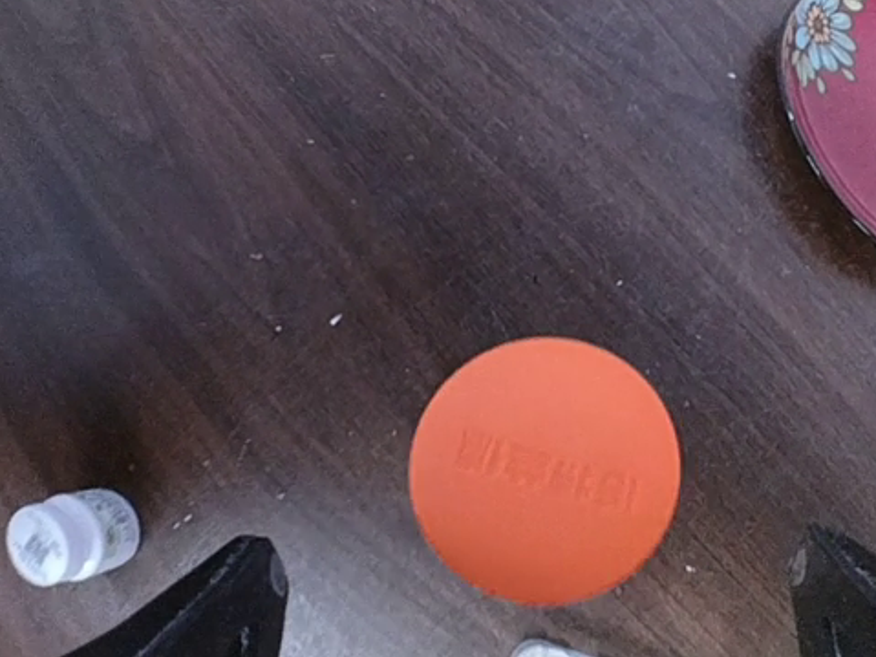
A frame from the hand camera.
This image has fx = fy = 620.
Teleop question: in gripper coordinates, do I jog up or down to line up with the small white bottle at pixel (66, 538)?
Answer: Down.
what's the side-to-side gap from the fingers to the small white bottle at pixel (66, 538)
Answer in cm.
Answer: 14.1 centimeters left.
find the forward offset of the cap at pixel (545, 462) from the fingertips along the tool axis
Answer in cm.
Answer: Approx. 2.2 centimeters.
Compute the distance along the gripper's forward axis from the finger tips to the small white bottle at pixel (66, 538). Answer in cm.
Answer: Approx. 2.7 centimeters.
